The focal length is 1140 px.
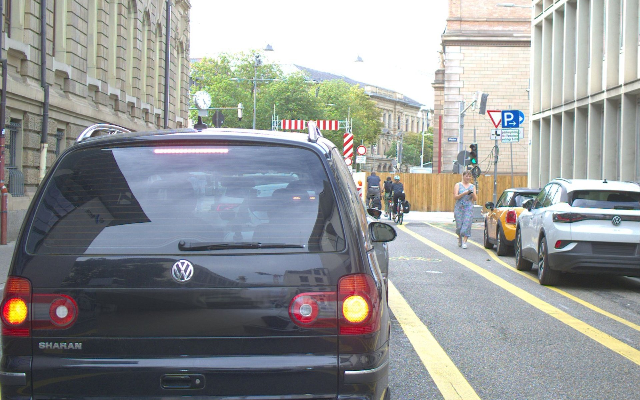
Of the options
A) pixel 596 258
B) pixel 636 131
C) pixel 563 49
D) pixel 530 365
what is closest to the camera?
pixel 530 365

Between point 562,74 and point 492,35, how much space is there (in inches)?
936

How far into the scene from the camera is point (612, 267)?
53.6 feet

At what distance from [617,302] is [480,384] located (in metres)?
7.21

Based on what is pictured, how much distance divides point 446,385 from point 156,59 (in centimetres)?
3573

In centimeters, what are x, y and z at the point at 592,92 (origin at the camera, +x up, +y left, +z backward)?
(332, -886, -3682)

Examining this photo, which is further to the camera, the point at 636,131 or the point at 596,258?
the point at 636,131

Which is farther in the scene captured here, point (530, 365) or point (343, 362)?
point (530, 365)

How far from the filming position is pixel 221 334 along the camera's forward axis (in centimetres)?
471

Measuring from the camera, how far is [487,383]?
8725 mm

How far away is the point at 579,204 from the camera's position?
1667 cm

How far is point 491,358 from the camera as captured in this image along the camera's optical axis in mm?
9773

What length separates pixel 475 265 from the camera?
67.6 ft

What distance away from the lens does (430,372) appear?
29.8ft

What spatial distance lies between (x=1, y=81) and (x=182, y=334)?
17.6 meters

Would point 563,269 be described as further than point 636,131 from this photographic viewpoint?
No

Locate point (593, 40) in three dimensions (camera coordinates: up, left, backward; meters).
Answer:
(4.98, -8.87, -36.79)

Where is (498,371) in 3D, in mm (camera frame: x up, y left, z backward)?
(-1389, -1436, -9099)

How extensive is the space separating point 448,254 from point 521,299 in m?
8.29

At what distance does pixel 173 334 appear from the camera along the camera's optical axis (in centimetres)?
471

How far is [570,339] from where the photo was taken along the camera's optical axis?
36.8 ft

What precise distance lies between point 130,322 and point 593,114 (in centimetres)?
3367

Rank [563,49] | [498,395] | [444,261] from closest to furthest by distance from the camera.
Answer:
[498,395]
[444,261]
[563,49]
